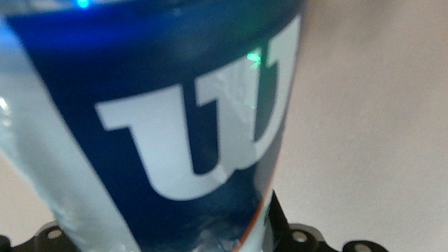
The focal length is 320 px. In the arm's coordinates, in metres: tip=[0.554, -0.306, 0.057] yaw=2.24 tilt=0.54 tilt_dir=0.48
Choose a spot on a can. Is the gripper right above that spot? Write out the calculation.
Can: pixel (163, 95)
Where the gripper would land: (201, 128)
Offset right in the image ≈ -0.003 m
Offset up in the image ≈ 0.078 m
Image right, in the arm's axes = (cos(yaw), sin(yaw)) = (cos(2.24), sin(2.24)) = (-0.620, 0.784)
Image up, in the arm's axes = (-sin(yaw), cos(yaw)) = (-0.784, -0.620)
Move = offset right * image right + offset up * image up = -0.003 * (-0.620, 0.784) + 0.078 * (-0.784, -0.620) = (-0.059, -0.051) m
New position = tip + move = (0.554, -0.306) + (-0.059, -0.051) = (0.495, -0.357) m
Distance to move = sqrt((-0.059)^2 + (-0.051)^2) = 0.078 m
Lined up (within 0.02 m)? 0.078 >= 0.02, so no
